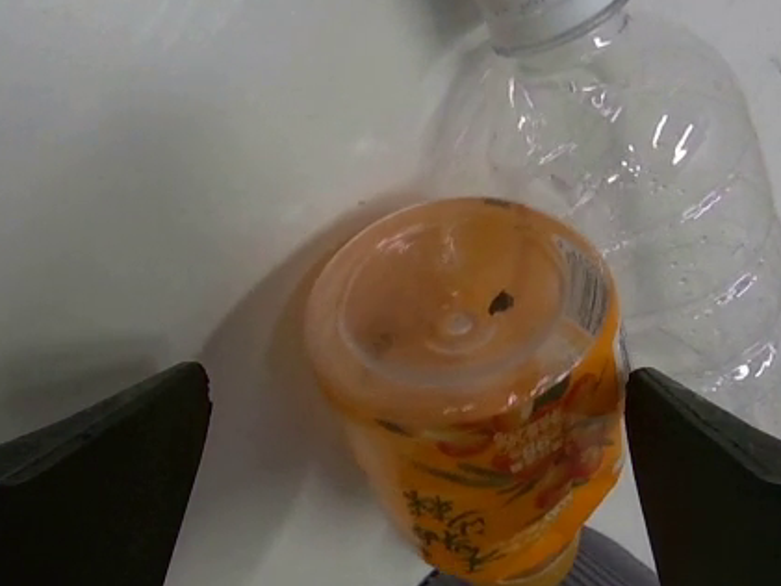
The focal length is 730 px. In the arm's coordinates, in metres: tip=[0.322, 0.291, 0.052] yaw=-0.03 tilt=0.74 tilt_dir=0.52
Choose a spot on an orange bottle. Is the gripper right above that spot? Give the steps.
Orange bottle: at (464, 325)
Spot straight below the gripper: (412, 381)
Offset right in the picture ≈ 0.009 m
Offset up in the picture ≈ 0.014 m
Picture right, in the arm's axes = (cos(yaw), sin(yaw)) = (cos(-0.03), sin(-0.03)) = (1.000, -0.030)
Picture up, in the arm's axes = (-sin(yaw), cos(yaw)) = (0.030, 1.000)
Move = offset right * picture right + offset up * picture up = 0.009 * (1.000, -0.030) + 0.014 * (0.030, 1.000) = (0.009, 0.014) m
New position = tip + move = (0.322, 0.291) + (0.009, 0.014) = (0.331, 0.305) m
Length of the move = sqrt(0.009^2 + 0.014^2) = 0.017 m
Lined up (within 0.02 m)? 0.017 < 0.02, so yes
